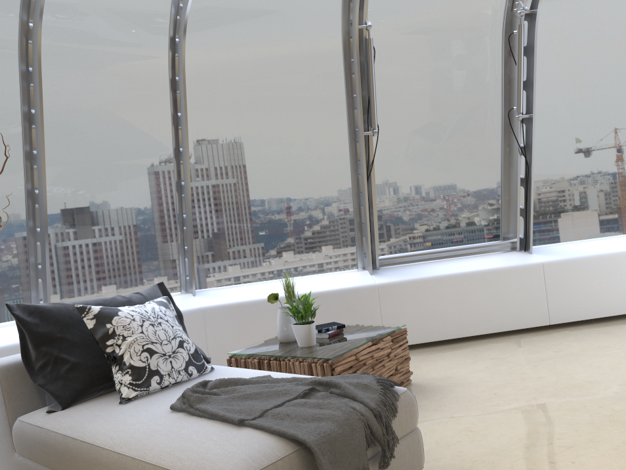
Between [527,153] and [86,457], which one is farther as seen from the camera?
[527,153]

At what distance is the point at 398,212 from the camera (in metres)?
5.57

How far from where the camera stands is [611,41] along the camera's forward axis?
5366mm

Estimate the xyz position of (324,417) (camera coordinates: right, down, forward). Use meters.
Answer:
(0.04, 0.71, 2.28)

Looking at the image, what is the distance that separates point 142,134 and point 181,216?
81cm

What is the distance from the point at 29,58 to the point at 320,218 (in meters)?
2.73

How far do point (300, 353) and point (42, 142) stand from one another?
7.81ft

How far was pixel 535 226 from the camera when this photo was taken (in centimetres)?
580

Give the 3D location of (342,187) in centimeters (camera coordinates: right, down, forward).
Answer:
(27, -44, 542)

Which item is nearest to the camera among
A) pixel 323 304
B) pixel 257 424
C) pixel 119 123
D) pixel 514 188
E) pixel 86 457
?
pixel 257 424

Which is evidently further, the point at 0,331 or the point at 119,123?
the point at 119,123

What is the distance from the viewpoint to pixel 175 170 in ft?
16.8

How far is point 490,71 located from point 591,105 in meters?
1.07

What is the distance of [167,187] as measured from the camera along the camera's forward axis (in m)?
5.15

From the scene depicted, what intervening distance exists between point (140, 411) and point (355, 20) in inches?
134

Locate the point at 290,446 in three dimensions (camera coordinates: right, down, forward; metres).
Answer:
(-0.08, 0.78, 2.14)

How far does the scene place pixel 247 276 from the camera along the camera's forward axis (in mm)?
5549

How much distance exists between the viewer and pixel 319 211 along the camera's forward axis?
5.46 meters

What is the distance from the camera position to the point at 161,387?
3.06 metres

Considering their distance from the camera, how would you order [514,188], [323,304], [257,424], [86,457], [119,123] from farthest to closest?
[514,188]
[323,304]
[119,123]
[86,457]
[257,424]

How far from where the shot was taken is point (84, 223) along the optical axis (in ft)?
15.6

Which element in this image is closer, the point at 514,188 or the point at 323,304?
the point at 323,304

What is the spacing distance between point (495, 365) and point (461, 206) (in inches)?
69.0
